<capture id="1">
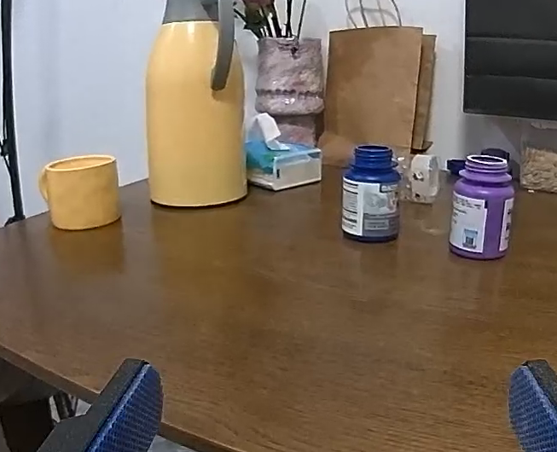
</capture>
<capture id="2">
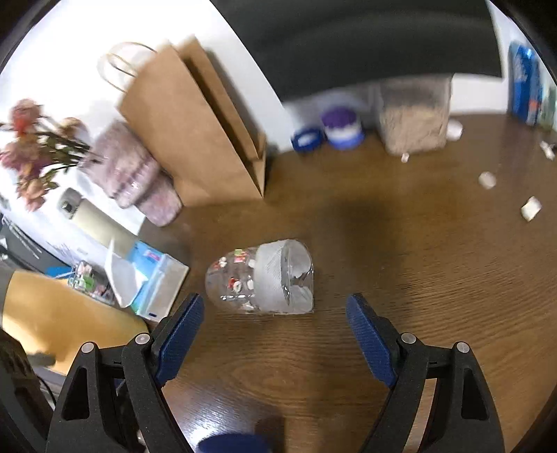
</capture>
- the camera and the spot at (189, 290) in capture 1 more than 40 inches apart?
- No
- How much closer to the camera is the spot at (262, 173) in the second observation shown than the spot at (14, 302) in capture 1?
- 4.6 inches
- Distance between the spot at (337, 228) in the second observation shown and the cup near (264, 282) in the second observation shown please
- About 4.3 inches
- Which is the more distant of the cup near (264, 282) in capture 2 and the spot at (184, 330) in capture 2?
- The cup near (264, 282) in capture 2
